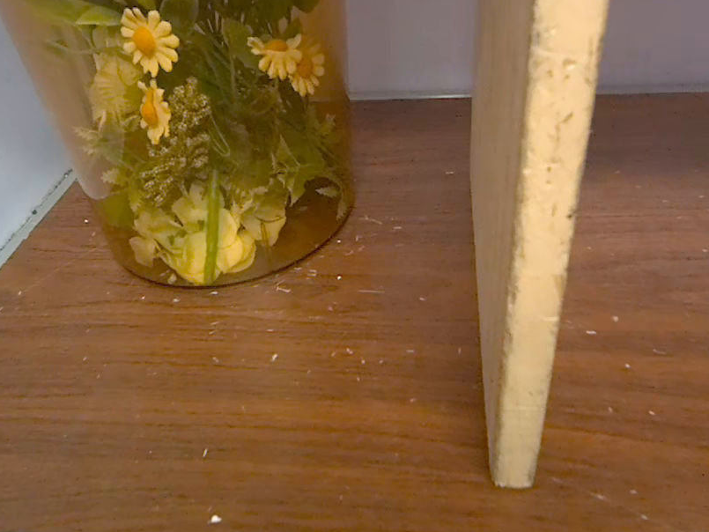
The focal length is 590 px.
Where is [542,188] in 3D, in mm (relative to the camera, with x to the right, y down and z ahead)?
(44, -17, 137)

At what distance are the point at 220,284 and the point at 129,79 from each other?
0.344 ft

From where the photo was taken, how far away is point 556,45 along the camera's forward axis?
0.382 feet

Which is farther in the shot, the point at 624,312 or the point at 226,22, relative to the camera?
the point at 624,312

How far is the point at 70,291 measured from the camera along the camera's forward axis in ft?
1.04

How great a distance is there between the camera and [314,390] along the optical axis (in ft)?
0.83

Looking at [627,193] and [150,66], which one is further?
[627,193]

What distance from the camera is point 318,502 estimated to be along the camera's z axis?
219mm

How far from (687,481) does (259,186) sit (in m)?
0.21

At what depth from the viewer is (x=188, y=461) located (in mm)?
236

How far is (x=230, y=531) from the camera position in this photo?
0.21 metres

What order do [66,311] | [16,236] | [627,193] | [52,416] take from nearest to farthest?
[52,416]
[66,311]
[627,193]
[16,236]

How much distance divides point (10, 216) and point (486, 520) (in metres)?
0.33

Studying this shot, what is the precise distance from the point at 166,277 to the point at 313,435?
11.9cm

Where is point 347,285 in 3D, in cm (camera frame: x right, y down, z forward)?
(-0.3, 0.9, 29.6)

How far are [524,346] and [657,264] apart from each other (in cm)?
15.6

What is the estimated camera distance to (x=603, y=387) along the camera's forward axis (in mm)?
241

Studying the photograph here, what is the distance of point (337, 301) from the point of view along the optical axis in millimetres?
289

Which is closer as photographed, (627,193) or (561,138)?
(561,138)

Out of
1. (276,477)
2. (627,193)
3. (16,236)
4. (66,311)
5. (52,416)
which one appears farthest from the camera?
(16,236)

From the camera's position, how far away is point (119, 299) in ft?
1.01

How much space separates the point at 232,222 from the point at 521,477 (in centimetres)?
16.5

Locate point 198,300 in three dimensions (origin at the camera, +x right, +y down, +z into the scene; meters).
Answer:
(-0.077, 0.016, 0.301)
